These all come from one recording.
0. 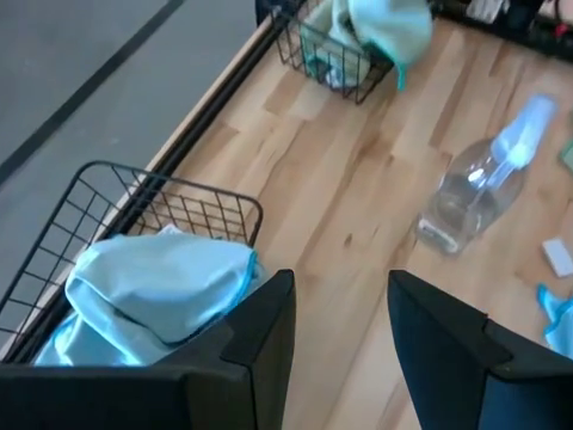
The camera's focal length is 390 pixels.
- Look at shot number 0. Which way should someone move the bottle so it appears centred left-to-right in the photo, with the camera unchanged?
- left
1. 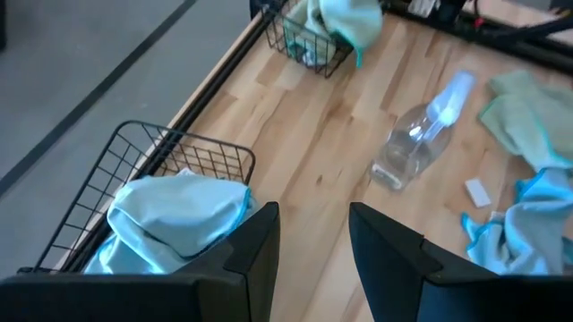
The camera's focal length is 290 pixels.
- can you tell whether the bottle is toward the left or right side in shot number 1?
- right
